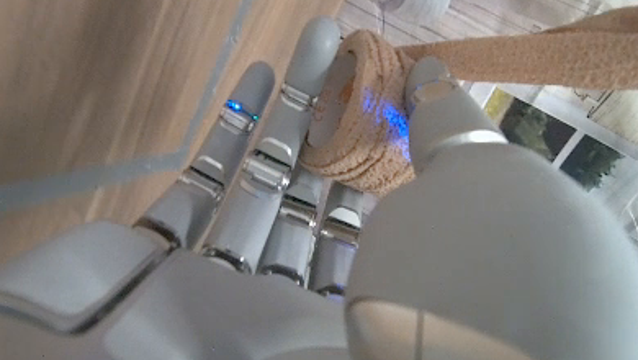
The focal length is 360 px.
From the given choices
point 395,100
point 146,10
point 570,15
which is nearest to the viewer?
point 395,100

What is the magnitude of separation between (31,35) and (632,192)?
2.159 ft

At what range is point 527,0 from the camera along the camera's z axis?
499 millimetres

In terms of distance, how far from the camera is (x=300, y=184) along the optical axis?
13.5 cm

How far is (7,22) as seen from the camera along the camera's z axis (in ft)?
0.486

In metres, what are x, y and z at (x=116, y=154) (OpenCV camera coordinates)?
(-0.145, -0.017, 0.254)

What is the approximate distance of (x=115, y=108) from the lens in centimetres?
22.9

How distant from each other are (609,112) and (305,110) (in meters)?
0.534

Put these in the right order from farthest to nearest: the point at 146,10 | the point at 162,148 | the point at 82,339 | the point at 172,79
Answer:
the point at 162,148 > the point at 172,79 > the point at 146,10 > the point at 82,339

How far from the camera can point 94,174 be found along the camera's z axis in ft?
0.799

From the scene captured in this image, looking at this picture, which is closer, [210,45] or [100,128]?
[100,128]

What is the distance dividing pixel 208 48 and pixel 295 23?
0.157 metres

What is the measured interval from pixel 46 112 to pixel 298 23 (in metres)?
0.299

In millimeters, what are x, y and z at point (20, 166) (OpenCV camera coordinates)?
(-161, -7, 188)

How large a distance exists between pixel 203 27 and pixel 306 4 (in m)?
0.182

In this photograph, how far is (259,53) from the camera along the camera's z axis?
37.1 cm

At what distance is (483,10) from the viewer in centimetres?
51.6

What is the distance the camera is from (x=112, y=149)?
247 millimetres

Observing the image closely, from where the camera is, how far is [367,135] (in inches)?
4.72

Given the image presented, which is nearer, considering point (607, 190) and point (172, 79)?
point (172, 79)

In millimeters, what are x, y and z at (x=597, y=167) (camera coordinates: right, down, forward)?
(381, -15, 520)

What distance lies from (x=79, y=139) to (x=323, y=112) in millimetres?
170

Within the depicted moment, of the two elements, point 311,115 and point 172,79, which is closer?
point 311,115
